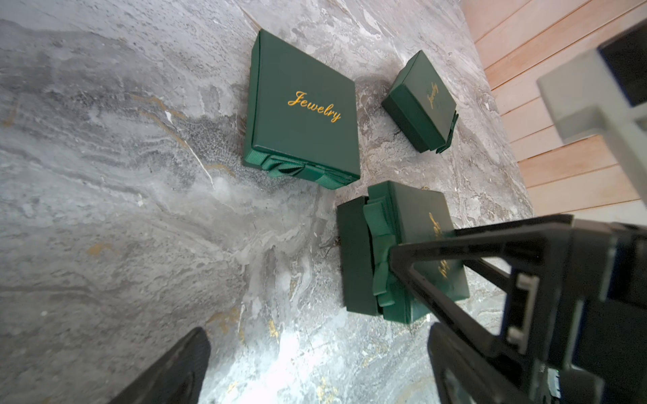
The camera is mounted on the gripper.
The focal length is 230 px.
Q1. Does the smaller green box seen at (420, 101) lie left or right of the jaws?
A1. right

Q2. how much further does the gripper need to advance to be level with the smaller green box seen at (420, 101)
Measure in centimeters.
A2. ~20.8 centimeters

